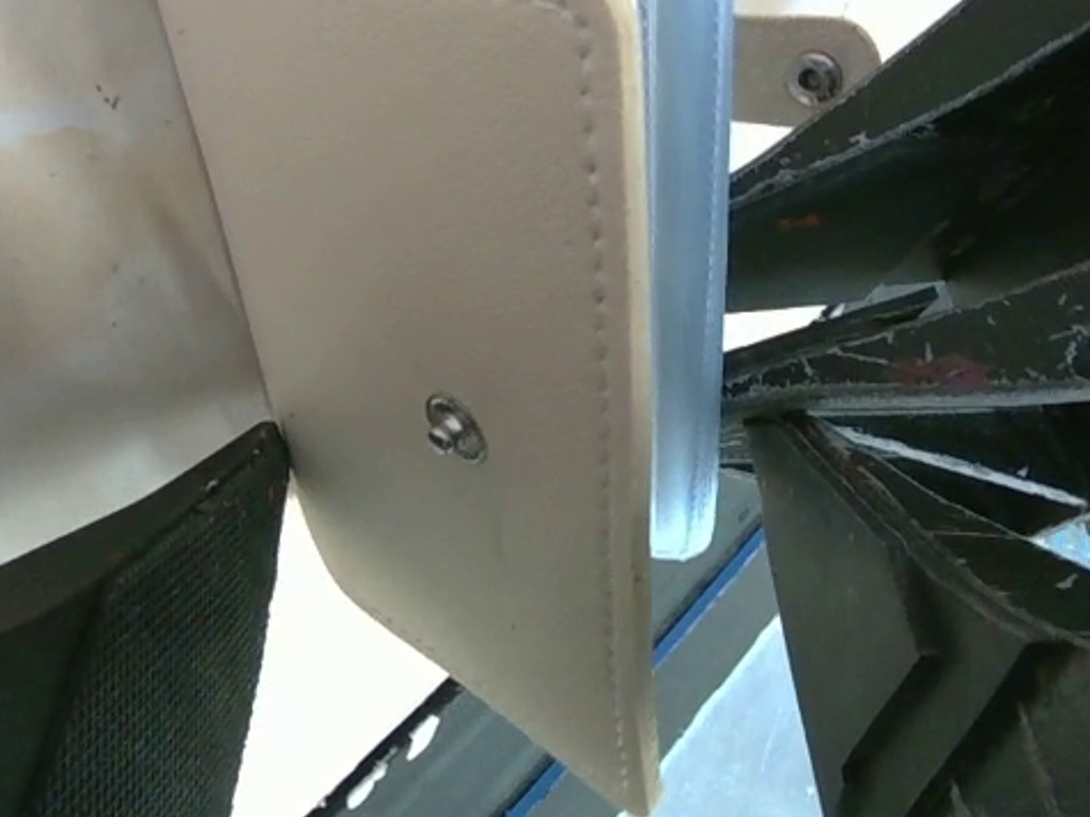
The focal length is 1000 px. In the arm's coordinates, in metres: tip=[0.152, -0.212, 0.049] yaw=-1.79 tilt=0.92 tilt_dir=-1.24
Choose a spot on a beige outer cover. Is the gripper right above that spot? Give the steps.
Beige outer cover: at (405, 60)
Spot straight below the gripper: (371, 359)
Gap right in the image ≈ -0.031 m, after correcting for the viewing angle (in raw pixels, the point is right of the landing spot)
Gap up in the image ≈ 0.062 m
Image right, in the arm's axes = (cos(yaw), sin(yaw)) = (cos(-1.79), sin(-1.79)) = (-0.217, -0.976)
Image up, in the arm's axes = (-sin(yaw), cos(yaw)) = (0.976, -0.217)
Move = gap right × image right + gap up × image up = -0.031 × (-0.217, -0.976) + 0.062 × (0.976, -0.217) = (0.067, 0.017) m
Target = tip + move = (0.152, -0.212) + (0.067, 0.017) = (0.219, -0.195) m
Length of the move = √(0.067² + 0.017²) = 0.069 m
Lined up (within 0.02 m)? 0.069 ≥ 0.02, so no
